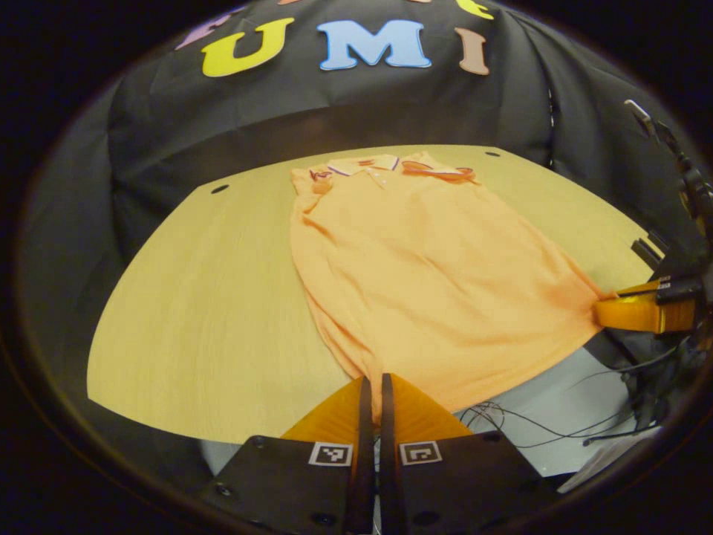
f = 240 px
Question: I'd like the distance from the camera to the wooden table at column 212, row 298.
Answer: 0.244 m

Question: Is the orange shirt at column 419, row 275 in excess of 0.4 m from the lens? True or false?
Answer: false

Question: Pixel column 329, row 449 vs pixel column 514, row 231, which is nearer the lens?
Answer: pixel column 329, row 449

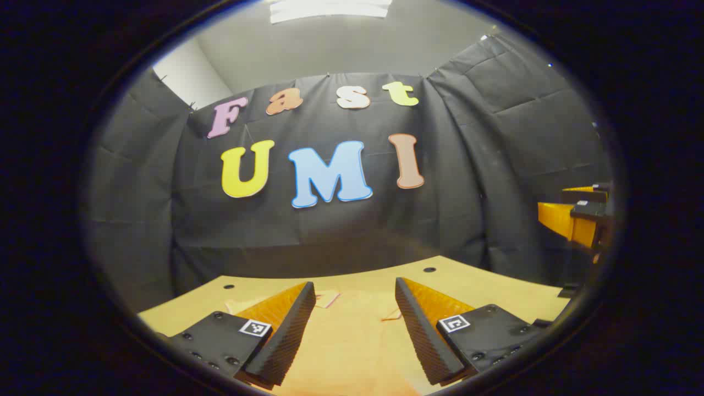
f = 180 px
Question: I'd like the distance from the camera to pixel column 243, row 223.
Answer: 0.526 m

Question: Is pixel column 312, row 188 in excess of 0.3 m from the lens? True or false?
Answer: true

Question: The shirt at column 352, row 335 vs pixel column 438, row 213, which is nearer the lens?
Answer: the shirt at column 352, row 335

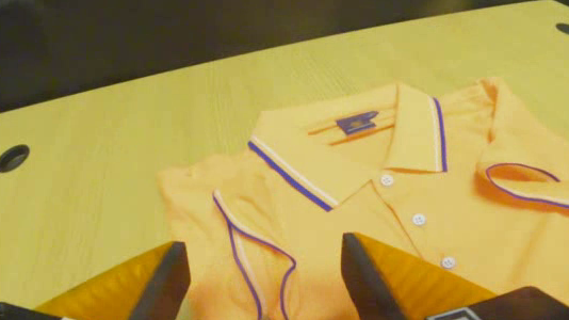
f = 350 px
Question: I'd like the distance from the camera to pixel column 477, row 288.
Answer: 0.098 m

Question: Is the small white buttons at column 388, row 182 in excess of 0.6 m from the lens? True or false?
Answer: false

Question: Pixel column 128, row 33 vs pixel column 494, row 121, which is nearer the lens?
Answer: pixel column 494, row 121

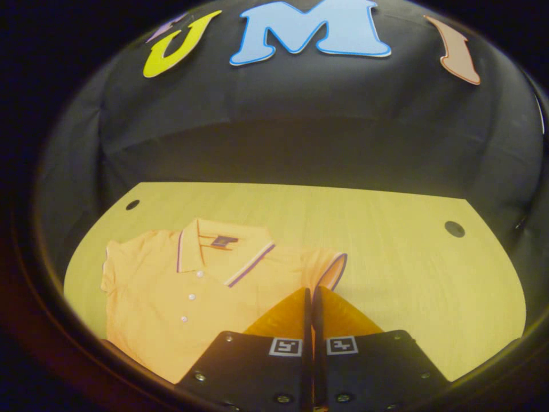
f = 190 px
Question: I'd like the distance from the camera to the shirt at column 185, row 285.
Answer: 0.220 m

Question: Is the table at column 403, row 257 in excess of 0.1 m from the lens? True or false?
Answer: true

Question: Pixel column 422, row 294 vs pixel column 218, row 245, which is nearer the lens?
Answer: pixel column 422, row 294

